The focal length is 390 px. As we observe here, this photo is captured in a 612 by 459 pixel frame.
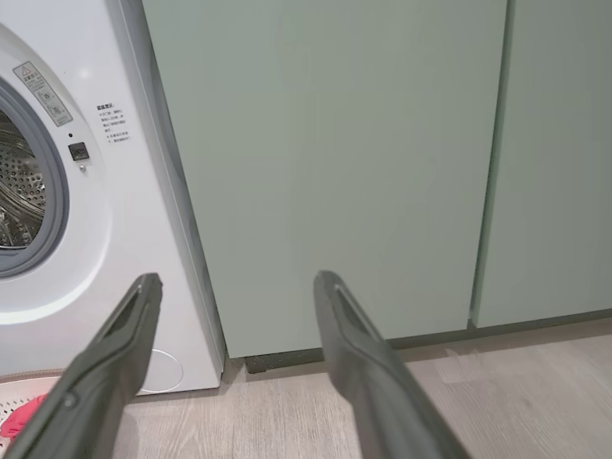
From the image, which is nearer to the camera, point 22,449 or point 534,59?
point 22,449

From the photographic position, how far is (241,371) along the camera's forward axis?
78.4 cm

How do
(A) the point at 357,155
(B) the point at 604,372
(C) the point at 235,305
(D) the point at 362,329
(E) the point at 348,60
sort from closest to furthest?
(D) the point at 362,329 → (E) the point at 348,60 → (A) the point at 357,155 → (C) the point at 235,305 → (B) the point at 604,372

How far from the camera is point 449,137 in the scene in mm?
570

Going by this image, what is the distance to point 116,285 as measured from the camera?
0.572 meters

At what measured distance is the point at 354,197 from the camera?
586 mm

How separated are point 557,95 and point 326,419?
598 millimetres

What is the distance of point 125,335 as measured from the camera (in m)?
0.079

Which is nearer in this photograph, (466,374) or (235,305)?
(235,305)

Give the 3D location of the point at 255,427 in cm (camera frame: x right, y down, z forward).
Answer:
(-8.7, 35.6, 66.1)

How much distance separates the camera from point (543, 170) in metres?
0.614

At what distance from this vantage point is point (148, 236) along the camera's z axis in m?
0.545

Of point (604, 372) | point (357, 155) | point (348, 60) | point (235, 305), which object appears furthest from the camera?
point (604, 372)

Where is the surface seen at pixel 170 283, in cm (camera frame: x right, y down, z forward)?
(-21.4, 8.6, 58.3)

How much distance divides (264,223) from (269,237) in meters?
0.025

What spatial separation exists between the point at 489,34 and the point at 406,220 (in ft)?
0.833

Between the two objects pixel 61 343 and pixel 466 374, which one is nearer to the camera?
pixel 61 343

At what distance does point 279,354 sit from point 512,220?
1.441 feet

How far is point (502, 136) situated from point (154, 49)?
0.479 m

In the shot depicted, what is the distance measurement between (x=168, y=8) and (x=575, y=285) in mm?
760

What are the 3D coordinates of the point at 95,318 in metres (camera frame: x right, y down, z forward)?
(-0.355, 0.151, 0.593)

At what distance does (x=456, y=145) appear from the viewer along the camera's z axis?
1.896ft

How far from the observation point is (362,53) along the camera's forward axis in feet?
1.654
